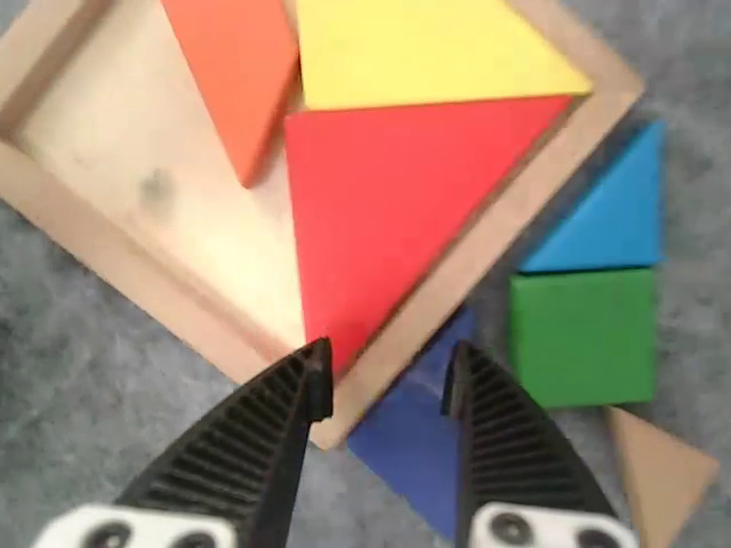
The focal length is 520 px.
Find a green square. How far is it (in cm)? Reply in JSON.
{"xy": [583, 336], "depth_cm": 13.5}
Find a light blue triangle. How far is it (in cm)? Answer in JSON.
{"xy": [611, 210], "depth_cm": 13.1}
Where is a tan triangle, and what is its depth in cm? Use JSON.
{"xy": [663, 485], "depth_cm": 14.2}
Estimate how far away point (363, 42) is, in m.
0.13
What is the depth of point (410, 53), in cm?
13.1
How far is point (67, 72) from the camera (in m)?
0.13
